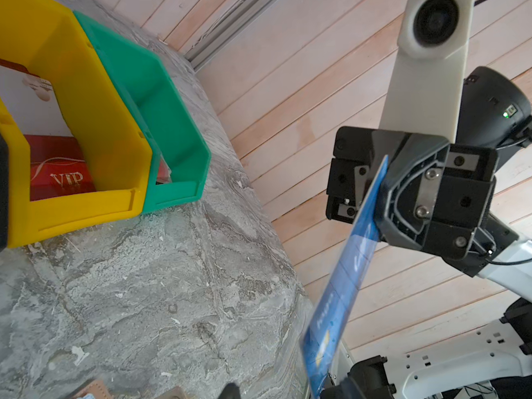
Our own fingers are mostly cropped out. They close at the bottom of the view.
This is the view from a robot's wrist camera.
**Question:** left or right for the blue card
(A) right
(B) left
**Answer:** A

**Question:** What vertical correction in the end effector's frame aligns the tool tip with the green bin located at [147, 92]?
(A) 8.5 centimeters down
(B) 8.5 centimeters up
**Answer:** B

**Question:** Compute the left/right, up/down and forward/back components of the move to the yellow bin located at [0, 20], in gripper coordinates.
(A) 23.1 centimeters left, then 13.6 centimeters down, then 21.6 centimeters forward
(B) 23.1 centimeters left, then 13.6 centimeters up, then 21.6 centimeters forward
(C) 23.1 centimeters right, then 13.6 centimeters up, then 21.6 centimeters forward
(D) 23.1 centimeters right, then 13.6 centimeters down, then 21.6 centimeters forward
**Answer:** B

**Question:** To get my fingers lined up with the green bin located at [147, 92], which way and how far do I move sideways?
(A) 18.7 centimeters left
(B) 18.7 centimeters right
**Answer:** A

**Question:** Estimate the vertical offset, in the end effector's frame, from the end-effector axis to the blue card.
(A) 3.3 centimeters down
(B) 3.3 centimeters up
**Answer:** B

